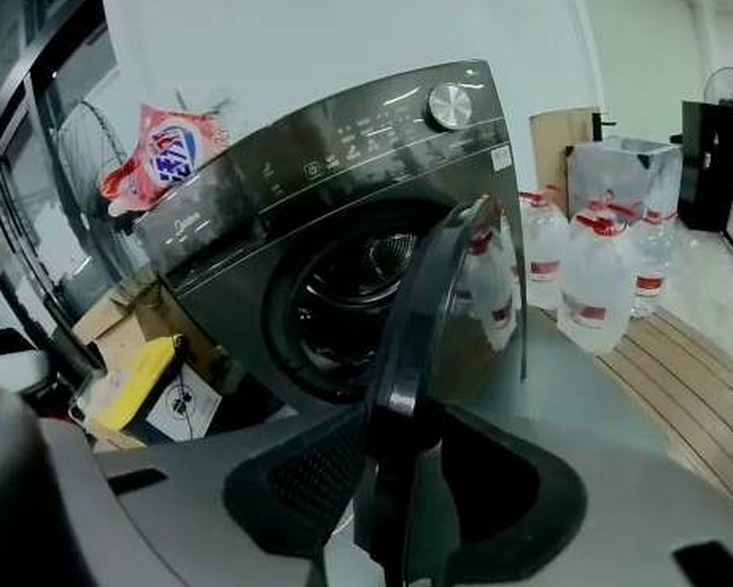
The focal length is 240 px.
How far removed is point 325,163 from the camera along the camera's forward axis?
0.928 ft

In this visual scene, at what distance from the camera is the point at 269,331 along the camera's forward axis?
1.323 ft

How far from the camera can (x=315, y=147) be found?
27.3cm

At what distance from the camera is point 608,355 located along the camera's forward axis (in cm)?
61.7

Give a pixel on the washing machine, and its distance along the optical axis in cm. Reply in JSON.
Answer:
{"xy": [321, 178], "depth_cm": 29.2}

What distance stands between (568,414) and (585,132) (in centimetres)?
154.7

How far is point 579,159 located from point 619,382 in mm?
1156

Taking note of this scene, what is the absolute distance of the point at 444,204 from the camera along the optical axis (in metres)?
0.332

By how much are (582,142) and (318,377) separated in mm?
1779

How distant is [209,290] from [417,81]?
1.384 ft

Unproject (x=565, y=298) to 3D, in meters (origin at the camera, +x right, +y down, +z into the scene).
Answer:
(0.690, 0.021, 0.665)

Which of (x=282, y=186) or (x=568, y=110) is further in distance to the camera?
(x=568, y=110)

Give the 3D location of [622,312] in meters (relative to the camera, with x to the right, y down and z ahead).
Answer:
(0.843, 0.073, 0.529)

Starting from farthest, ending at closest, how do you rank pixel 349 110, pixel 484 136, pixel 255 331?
pixel 255 331 > pixel 484 136 > pixel 349 110

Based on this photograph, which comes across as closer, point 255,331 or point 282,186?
point 282,186

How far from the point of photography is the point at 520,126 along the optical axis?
0.908 m

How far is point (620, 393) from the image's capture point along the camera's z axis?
1.576 feet

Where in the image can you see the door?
(425, 293)

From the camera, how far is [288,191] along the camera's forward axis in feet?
0.967
